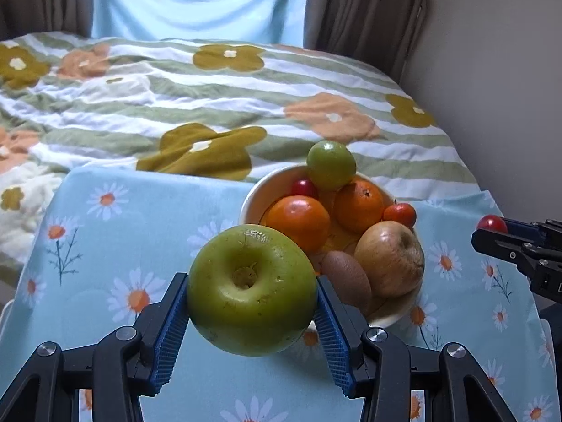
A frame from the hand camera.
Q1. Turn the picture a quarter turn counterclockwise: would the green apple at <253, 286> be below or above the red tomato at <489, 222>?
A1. below

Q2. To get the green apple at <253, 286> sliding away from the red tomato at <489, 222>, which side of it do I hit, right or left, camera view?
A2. right

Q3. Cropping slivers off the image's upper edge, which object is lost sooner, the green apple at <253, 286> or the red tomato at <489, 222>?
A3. the red tomato

